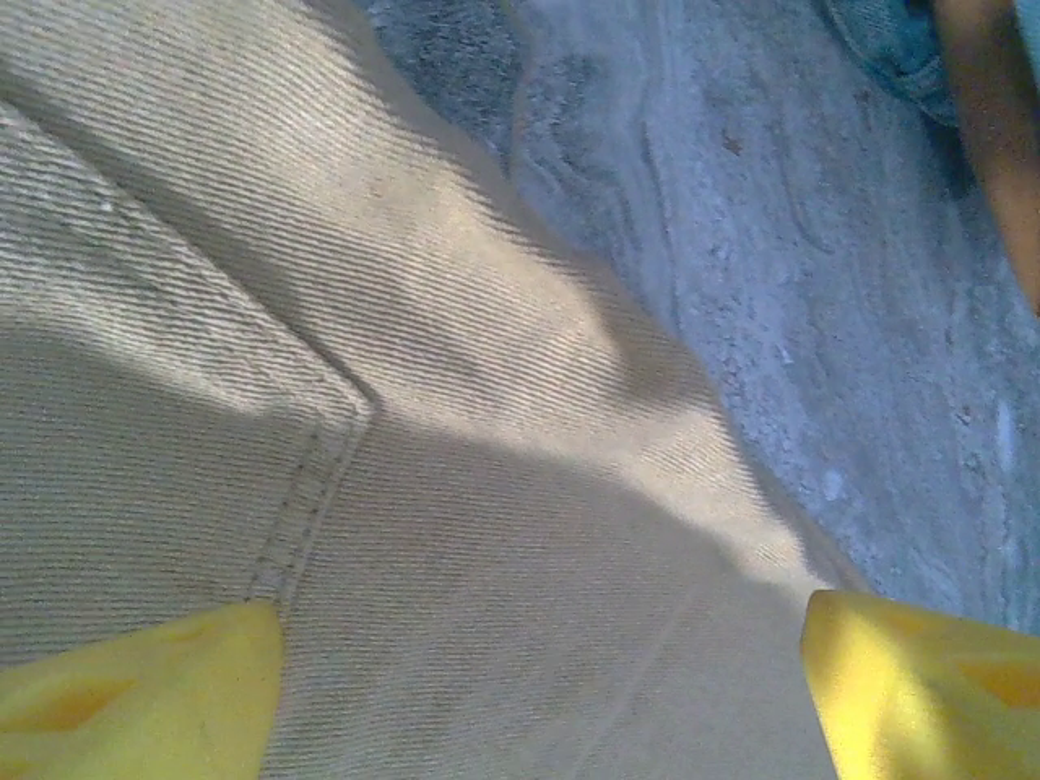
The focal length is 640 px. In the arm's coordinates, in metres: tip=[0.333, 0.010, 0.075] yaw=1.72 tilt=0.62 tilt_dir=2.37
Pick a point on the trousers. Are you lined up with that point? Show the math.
Trousers: pixel (407, 488)
Spot straight below the gripper: (408, 528)
Gap right in the picture ≈ -0.001 m
Gap up in the picture ≈ 0.009 m
Picture right, in the arm's axes = (cos(yaw), sin(yaw)) = (cos(1.72), sin(1.72)) = (-0.149, 0.989)
Picture up, in the arm's axes = (-sin(yaw), cos(yaw)) = (-0.989, -0.149)
Move = gap right · picture right + gap up · picture up = -0.001 · (-0.149, 0.989) + 0.009 · (-0.989, -0.149) = (-0.009, -0.002) m
Target = tip + move = (0.333, 0.010) + (-0.009, -0.002) = (0.324, 0.008) m
Distance to move = √((-0.009)² + (-0.002)²) = 0.009 m
Lined up (within 0.02 m)? 0.009 < 0.02, so yes
